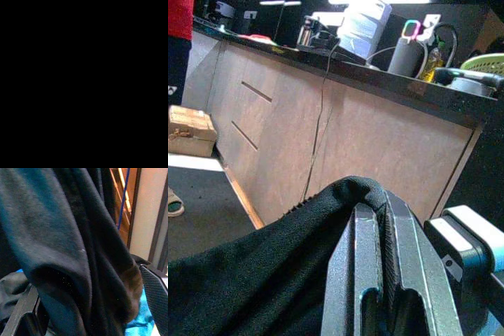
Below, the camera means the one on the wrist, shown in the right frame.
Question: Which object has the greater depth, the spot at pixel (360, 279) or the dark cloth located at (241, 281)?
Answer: Comparing the dark cloth located at (241, 281) and the spot at pixel (360, 279), the more distant object is the dark cloth located at (241, 281).

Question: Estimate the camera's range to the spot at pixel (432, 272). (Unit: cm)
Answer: Along the camera's viewing axis, the spot at pixel (432, 272) is 7 centimetres out.

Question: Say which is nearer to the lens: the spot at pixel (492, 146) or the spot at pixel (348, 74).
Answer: Between the spot at pixel (348, 74) and the spot at pixel (492, 146), the nearer to the camera turns out to be the spot at pixel (492, 146).

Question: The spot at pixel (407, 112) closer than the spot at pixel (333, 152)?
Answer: yes

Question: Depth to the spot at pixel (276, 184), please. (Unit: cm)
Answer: The spot at pixel (276, 184) appears at a camera distance of 120 centimetres.

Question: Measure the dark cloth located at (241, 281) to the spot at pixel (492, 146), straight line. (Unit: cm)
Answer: The Euclidean distance from the dark cloth located at (241, 281) to the spot at pixel (492, 146) measures 53 centimetres.

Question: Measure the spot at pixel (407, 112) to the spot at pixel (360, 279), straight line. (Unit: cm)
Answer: Taking depth into account, the spot at pixel (407, 112) and the spot at pixel (360, 279) are 69 centimetres apart.

